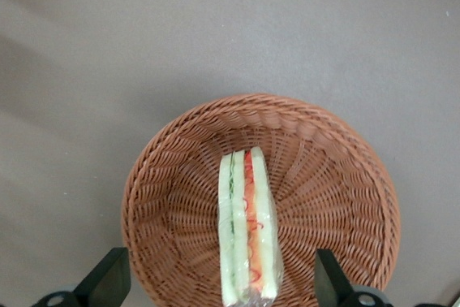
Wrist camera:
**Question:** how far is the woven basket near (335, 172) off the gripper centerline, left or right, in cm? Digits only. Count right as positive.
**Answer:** +11.1

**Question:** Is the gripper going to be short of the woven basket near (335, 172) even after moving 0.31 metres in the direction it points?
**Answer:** no

